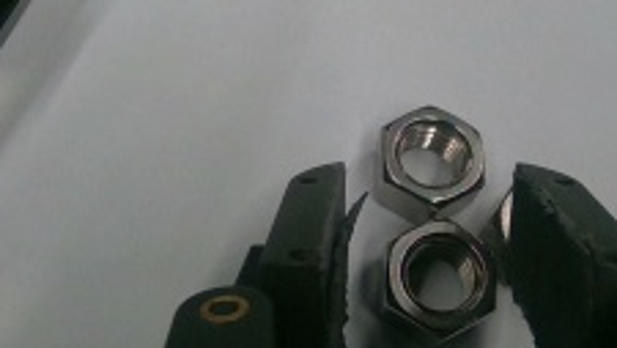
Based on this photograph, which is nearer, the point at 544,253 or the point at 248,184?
the point at 544,253

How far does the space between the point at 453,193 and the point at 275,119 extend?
0.165 feet

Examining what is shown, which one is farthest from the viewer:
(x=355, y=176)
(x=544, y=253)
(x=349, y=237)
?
(x=355, y=176)

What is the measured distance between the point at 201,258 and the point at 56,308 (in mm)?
27

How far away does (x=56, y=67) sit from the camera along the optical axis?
5.41 inches

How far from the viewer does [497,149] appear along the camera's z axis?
131 mm

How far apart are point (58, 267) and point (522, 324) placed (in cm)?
8.8

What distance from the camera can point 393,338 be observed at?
112mm

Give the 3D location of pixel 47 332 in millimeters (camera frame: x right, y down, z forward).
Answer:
(-47, 29, 115)

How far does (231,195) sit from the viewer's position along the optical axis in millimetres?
126

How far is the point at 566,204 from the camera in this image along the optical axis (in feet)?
0.27

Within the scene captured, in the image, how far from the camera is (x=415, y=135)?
0.11 metres

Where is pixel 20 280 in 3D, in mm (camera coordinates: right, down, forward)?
(-53, 20, 118)

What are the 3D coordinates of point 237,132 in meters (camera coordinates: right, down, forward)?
(-0.015, -0.009, 0.132)

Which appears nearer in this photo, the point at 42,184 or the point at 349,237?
the point at 349,237

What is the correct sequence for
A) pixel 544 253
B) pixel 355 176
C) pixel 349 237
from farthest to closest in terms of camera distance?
pixel 355 176, pixel 349 237, pixel 544 253

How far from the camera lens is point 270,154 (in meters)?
0.13

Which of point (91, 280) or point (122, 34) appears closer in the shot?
point (91, 280)

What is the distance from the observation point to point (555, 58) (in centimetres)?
14.2

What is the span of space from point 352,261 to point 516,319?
0.03 m

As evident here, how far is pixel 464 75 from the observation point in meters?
0.14

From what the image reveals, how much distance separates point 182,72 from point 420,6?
60mm

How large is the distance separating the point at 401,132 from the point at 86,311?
6.7 centimetres
